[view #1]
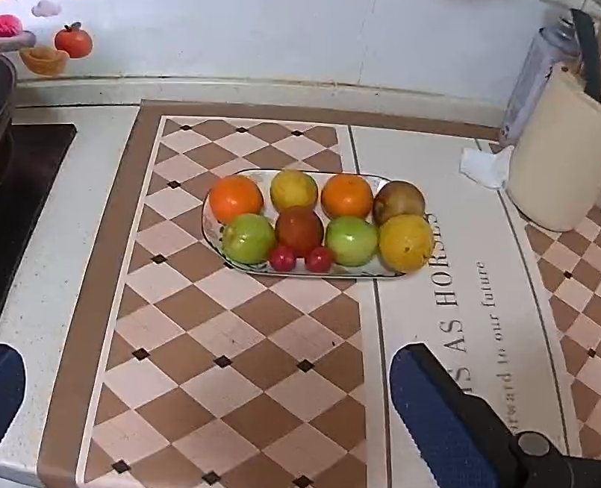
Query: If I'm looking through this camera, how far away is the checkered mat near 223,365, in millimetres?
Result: approx. 447 mm
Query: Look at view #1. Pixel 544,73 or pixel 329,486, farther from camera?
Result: pixel 544,73
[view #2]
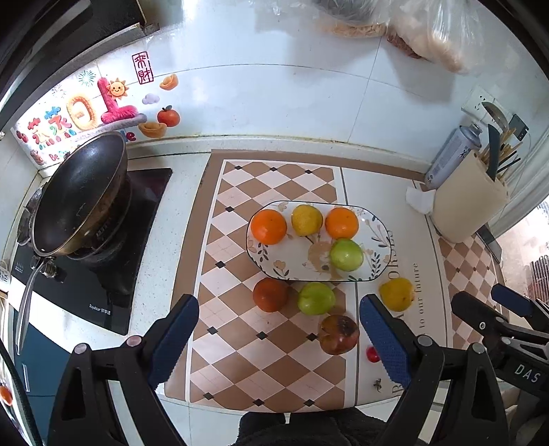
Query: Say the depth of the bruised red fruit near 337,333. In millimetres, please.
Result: approx. 272 mm
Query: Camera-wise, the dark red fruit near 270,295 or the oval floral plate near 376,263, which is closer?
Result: the dark red fruit
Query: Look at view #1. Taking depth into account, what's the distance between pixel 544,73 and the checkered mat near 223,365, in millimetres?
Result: approx. 604 mm
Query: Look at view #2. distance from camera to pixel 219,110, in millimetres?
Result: approx. 435 mm
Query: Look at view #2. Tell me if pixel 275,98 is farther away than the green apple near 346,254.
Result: yes
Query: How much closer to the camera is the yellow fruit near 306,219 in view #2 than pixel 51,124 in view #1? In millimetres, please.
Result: 260 mm
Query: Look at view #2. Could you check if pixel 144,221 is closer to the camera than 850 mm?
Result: yes
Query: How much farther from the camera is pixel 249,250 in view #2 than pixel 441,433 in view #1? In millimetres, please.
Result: 273 mm
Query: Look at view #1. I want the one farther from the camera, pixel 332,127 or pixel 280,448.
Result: pixel 332,127
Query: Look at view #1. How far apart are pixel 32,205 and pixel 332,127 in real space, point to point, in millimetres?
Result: approx. 458 mm
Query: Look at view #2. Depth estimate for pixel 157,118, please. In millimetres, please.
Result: approx. 437 mm
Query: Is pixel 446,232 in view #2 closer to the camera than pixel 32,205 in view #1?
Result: yes
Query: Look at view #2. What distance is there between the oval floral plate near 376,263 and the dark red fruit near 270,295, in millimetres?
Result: approx. 214 mm
